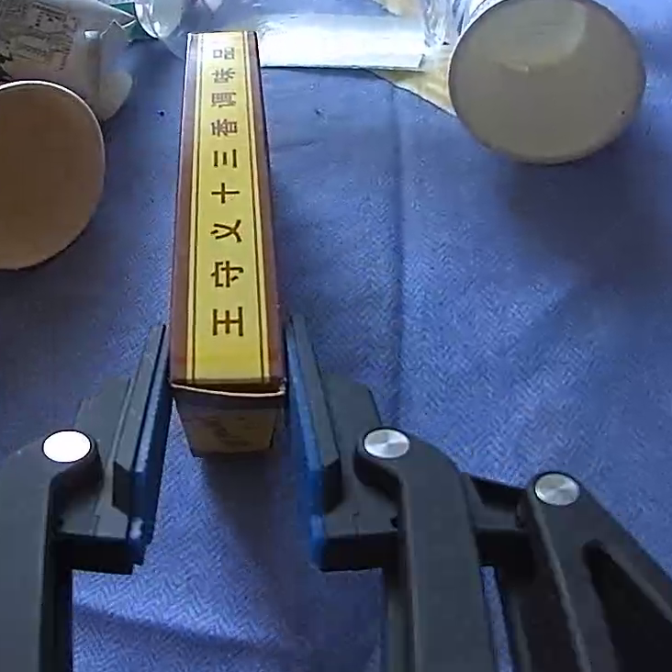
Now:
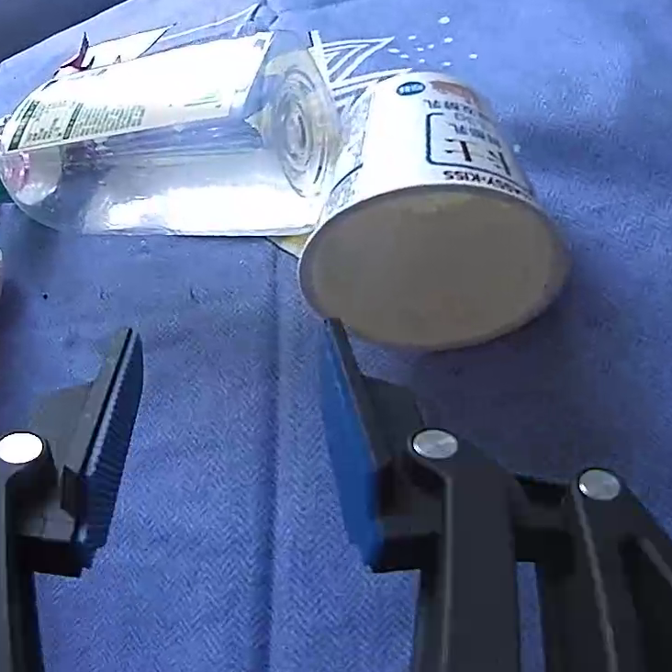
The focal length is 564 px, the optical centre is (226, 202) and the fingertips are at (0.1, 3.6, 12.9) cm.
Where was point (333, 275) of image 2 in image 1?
[474, 70]
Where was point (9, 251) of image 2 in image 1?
[134, 73]
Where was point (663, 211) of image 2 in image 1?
out of view
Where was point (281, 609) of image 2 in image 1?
[413, 356]
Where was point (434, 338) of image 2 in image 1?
[530, 150]
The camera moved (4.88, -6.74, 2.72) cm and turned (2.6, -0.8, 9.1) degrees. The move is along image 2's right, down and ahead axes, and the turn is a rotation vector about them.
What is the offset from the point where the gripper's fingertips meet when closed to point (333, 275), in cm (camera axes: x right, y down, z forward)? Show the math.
In image 1: (474, 70)
Lens distortion: too large to triangulate
Estimated depth ≈ 13.8 cm
Right of the camera = (x − centre x) × depth ÷ focal length = (333 − 226) × 13.8 ÷ 564 = 2.6 cm
Down from the camera = (y − centre y) × depth ÷ focal length = (275 − 202) × 13.8 ÷ 564 = 1.8 cm
From the fingertips = (right, down, depth) − fingertips = (2.6, 1.8, 13.8) − (0.1, 3.6, 12.9) = (2.5, -1.8, 0.9) cm
Between the fingers? maybe
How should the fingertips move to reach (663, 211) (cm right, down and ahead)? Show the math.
In image 1: out of view, so can't triangulate
Estimated depth ≈ 13.5 cm
Right of the camera ≈ 13.4 cm
Down from the camera ≈ 0.3 cm
From the fingertips = (right, down, depth) − fingertips = (13.4, 0.3, 13.5) − (0.1, 3.6, 12.9) = (13.3, -3.3, 0.6) cm
Between the fingers? no
